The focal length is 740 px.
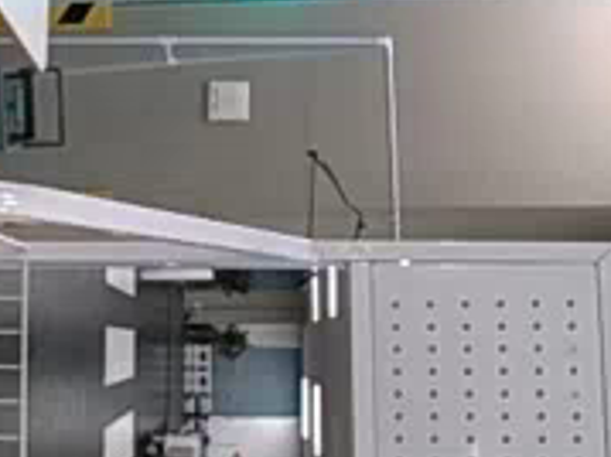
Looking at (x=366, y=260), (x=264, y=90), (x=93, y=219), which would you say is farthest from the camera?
(x=264, y=90)

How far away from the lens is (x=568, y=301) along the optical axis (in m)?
0.58

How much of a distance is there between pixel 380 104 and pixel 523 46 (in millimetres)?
452

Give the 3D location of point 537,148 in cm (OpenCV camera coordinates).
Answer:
(65.2, -23.1, 233.3)

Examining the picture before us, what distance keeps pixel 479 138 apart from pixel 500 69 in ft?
0.71

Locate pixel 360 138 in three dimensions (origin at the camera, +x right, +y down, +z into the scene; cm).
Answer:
(14.8, -26.9, 230.1)

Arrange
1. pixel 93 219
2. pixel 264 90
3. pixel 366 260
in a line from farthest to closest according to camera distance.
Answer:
pixel 264 90
pixel 366 260
pixel 93 219

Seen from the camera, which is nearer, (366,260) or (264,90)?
(366,260)

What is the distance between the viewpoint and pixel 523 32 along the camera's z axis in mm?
2385

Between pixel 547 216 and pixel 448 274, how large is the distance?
1.97m

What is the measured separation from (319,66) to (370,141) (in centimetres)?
27.9

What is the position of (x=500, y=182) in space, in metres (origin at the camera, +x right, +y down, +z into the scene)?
(0.545, -0.132, 2.311)

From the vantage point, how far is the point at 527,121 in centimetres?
234.3

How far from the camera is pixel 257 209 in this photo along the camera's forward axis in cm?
224.8

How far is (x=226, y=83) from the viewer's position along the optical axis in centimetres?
228.1

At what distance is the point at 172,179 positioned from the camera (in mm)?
2235

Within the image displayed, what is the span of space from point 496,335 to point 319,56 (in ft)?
6.12

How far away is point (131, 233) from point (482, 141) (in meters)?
2.05

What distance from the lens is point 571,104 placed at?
235.9cm

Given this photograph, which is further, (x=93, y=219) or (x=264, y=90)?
(x=264, y=90)

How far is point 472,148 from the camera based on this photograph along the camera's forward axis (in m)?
2.32

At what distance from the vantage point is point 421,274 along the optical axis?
56.7 centimetres
